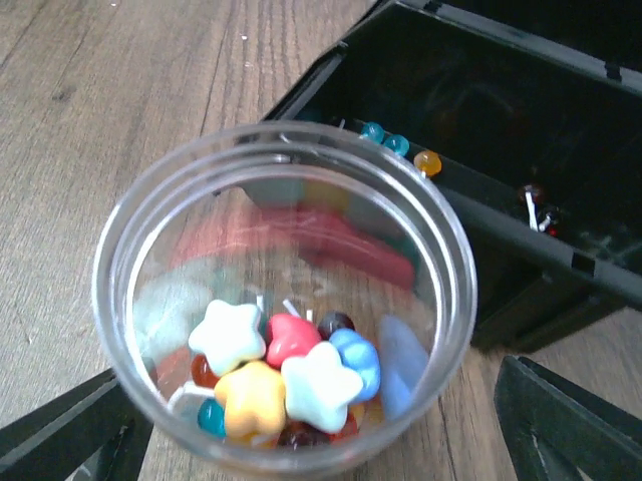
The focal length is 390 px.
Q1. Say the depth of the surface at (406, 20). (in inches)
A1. 8 in

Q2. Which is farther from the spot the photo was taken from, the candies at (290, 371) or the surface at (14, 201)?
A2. the surface at (14, 201)

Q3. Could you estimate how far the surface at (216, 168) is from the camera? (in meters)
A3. 0.09 m

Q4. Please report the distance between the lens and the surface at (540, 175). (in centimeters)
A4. 22 cm

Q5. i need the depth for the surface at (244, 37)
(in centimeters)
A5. 30 cm

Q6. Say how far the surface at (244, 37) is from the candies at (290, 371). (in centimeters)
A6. 27 cm

